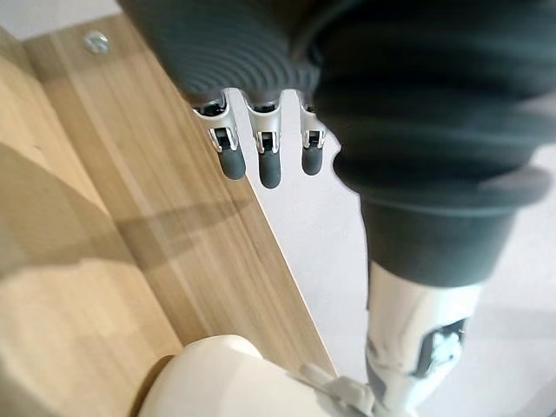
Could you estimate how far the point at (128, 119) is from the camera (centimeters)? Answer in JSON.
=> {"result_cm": 11.2}
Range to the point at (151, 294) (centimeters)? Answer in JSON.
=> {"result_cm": 10.5}
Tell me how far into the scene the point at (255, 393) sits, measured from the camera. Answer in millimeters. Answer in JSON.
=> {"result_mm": 82}
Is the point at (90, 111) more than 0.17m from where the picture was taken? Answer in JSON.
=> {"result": false}
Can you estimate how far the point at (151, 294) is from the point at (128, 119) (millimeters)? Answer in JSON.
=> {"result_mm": 74}
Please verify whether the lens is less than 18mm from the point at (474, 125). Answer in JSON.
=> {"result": false}
